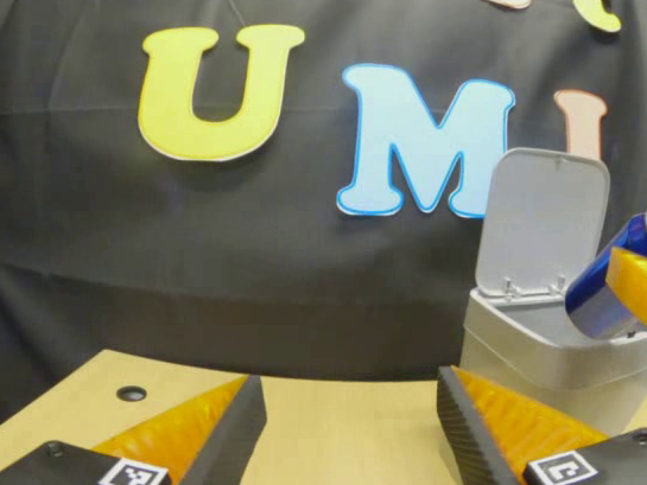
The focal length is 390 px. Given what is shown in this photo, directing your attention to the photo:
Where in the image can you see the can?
(595,289)

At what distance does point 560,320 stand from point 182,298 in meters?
0.686

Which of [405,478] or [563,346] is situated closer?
[563,346]

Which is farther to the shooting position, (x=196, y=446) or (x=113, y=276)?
(x=113, y=276)

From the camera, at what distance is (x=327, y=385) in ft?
2.354

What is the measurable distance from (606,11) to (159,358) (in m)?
1.697

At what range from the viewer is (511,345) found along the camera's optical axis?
1.113 ft

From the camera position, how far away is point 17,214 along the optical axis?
0.687m

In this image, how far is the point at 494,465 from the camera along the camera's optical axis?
0.070 meters

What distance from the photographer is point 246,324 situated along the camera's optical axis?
0.739m

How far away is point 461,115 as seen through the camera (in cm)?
72.4

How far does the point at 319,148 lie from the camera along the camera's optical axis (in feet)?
2.345

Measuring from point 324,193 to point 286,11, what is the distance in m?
0.491

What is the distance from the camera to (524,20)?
2.419 ft

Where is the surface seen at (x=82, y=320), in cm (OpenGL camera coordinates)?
(-54.8, -21.6, -72.9)

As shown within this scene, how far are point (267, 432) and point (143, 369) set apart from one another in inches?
12.66

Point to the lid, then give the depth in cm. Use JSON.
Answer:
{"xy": [540, 219], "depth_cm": 45.2}

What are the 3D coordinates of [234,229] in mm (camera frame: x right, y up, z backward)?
(-172, 27, -717)

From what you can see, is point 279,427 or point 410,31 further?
point 410,31
